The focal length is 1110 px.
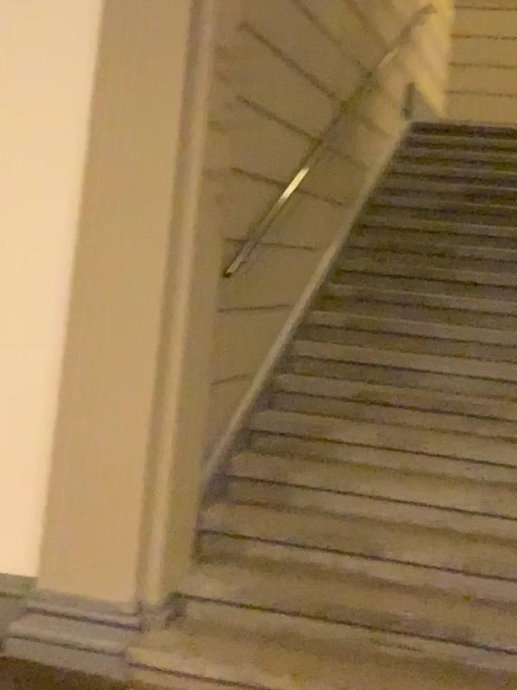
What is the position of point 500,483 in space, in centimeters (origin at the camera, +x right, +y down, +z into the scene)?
(103, 58, 477)

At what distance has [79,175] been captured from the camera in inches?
166

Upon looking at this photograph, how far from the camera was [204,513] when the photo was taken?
15.7 ft

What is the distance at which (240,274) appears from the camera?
4.71 meters

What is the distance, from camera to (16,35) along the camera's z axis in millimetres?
4244

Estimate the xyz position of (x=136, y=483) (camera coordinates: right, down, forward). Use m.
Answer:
(-0.44, 0.49, 4.12)

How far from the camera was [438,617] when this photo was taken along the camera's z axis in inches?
162

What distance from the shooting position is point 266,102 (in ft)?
15.0

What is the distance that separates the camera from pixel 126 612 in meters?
4.17

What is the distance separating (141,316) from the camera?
13.4ft

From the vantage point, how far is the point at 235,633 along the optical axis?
4.09 meters

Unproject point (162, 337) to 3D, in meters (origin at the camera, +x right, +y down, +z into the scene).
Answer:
(-0.35, -0.03, 4.07)
